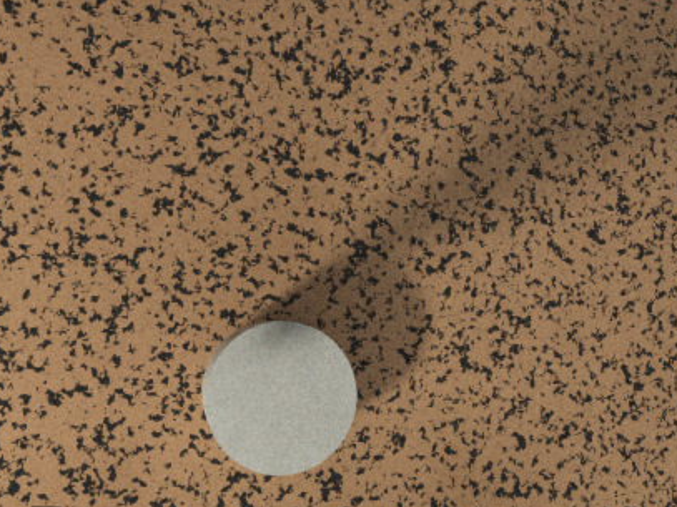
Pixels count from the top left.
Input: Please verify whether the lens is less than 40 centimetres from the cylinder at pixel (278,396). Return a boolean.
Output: true
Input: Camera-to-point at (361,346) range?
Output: roughly 23 centimetres
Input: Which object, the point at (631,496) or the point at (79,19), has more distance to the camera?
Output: the point at (631,496)
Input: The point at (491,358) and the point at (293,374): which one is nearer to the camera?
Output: the point at (293,374)
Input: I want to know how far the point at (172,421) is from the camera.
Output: roughly 21 centimetres
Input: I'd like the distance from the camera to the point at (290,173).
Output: roughly 23 centimetres
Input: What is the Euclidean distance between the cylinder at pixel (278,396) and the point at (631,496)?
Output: roughly 15 centimetres
